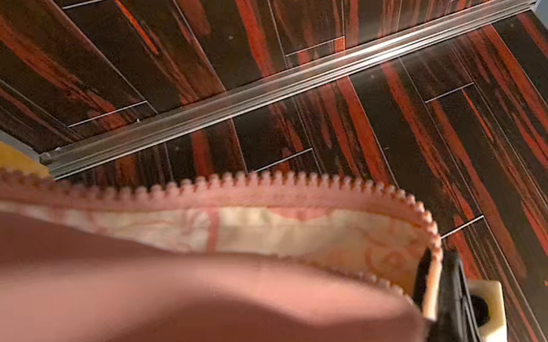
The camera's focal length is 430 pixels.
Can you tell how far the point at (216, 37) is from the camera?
67.7 cm
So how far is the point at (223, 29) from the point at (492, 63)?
50.9 cm
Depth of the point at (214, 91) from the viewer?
80.7 cm
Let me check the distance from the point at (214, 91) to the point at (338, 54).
22.4 cm
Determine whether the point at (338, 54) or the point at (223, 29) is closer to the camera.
the point at (223, 29)
